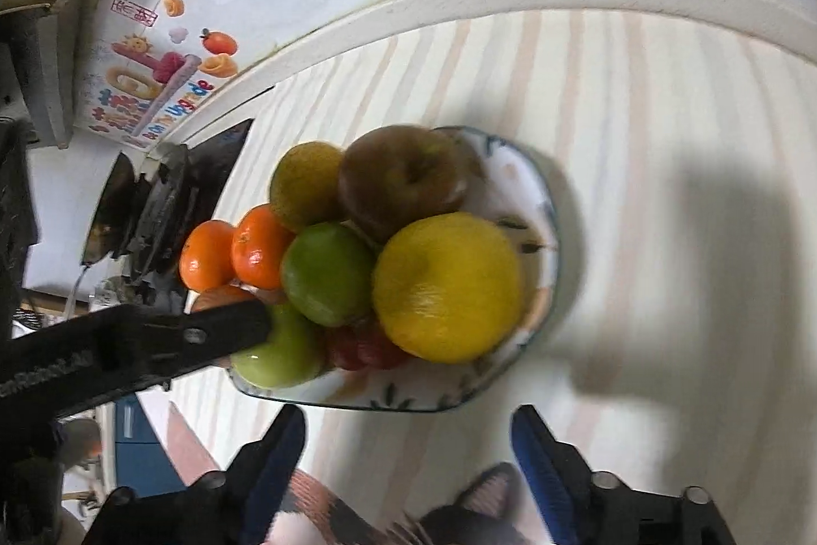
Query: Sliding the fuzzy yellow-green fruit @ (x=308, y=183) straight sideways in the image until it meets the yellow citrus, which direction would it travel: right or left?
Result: Right.
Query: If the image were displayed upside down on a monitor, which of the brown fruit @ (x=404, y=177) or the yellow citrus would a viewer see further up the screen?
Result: The yellow citrus.
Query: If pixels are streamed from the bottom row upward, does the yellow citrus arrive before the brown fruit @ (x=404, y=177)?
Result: Yes.
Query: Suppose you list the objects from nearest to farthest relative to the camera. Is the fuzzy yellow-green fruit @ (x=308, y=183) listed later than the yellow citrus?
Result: Yes.
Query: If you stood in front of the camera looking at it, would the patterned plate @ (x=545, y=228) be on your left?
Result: Yes.
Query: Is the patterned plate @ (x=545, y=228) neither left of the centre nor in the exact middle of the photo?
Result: Yes.
